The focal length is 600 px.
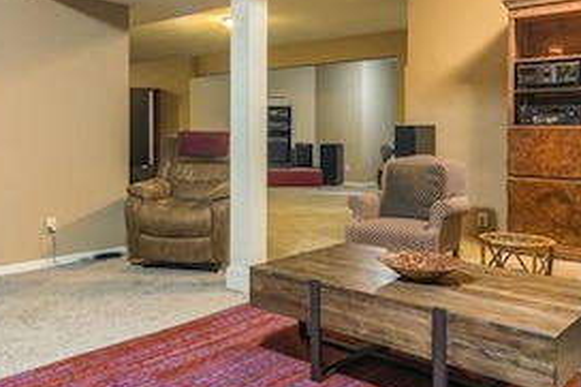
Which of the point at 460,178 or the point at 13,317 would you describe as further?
the point at 460,178

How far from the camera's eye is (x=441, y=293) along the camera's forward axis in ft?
8.34

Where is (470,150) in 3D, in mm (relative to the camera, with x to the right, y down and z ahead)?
(1598, -421, 5765)

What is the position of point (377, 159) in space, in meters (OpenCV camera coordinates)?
(1.60, -0.72, 12.10)

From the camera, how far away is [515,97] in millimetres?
5238

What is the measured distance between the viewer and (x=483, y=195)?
18.9 ft

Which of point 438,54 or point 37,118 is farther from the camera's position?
point 438,54

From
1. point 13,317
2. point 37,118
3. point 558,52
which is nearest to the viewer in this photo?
point 13,317

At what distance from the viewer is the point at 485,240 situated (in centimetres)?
390

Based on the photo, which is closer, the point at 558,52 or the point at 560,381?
the point at 560,381

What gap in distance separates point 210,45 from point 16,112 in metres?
5.73

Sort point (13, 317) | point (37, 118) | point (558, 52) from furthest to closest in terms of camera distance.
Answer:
point (558, 52) → point (37, 118) → point (13, 317)

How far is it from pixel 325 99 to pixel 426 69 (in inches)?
264

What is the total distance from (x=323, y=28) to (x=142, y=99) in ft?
9.33

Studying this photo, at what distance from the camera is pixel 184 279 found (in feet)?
14.3

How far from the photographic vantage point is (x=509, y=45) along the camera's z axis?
5.15m

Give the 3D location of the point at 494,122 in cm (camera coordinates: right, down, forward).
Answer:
(177, -66, 564)

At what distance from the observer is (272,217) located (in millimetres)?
7568

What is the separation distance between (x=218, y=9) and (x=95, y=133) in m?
1.94

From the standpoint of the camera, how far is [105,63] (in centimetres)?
495

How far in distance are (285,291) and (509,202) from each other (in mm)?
3134

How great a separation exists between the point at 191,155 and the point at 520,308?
135 inches

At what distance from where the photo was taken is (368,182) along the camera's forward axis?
1222cm
